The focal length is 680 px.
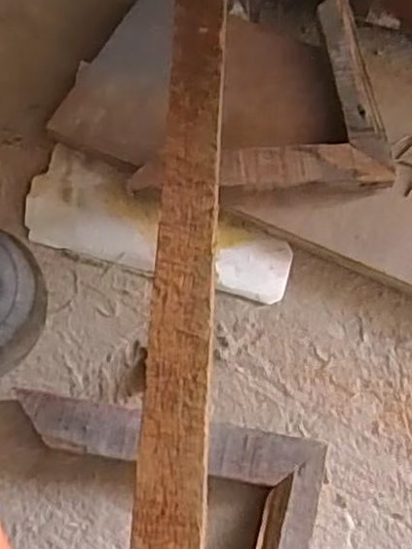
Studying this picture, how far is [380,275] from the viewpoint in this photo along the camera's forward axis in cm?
50.0

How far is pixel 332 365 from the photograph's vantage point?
48.9 cm

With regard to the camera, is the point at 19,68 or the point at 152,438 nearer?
the point at 152,438

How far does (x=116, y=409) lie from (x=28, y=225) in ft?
0.528

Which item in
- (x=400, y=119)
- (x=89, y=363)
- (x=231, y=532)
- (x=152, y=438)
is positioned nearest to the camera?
(x=152, y=438)

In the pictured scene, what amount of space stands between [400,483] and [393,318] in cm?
11.0

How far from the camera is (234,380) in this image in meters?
0.486

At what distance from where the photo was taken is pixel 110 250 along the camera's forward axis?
52.0 centimetres

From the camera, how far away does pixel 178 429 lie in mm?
393

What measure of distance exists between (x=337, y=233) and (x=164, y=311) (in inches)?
6.47

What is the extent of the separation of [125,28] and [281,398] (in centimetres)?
33.6

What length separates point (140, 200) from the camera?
1.731ft

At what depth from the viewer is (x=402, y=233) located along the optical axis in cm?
50.7

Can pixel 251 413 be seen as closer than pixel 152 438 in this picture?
No

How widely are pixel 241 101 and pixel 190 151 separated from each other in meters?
0.130

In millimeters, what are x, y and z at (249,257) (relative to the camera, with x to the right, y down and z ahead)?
(33, -13, 513)

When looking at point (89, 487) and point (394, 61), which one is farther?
point (394, 61)

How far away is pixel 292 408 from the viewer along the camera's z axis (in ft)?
1.567

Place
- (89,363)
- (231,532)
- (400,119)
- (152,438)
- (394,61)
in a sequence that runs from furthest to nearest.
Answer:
(394,61)
(400,119)
(89,363)
(231,532)
(152,438)

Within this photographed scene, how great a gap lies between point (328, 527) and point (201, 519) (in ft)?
0.361

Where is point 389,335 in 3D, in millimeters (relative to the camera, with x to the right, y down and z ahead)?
(132, 43, 496)

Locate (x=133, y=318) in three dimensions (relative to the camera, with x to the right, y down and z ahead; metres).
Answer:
(-0.051, 0.030, 0.501)

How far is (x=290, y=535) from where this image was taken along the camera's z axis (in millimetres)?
427
